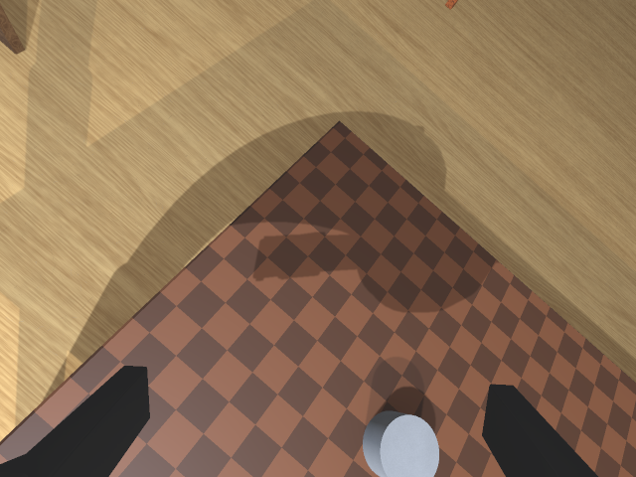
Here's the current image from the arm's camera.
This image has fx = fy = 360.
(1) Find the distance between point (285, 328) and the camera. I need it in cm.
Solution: 26.8
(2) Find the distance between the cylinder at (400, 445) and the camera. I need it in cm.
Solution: 23.8
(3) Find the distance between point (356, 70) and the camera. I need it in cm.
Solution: 163.6
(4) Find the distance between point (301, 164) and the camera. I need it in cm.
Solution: 31.9
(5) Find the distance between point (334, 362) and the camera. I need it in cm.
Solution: 27.1
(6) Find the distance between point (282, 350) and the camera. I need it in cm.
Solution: 26.2
